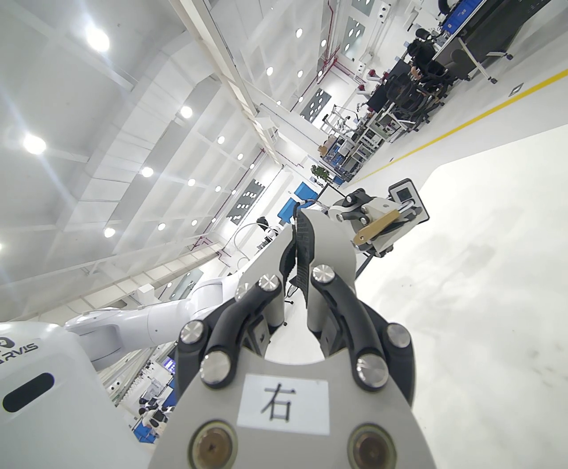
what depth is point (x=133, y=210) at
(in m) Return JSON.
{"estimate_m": 3.91}

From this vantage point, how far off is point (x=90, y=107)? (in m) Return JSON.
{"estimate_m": 2.48}

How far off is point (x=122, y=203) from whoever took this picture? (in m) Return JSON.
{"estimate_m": 3.64}

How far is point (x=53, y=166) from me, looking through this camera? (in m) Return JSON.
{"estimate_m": 2.54}

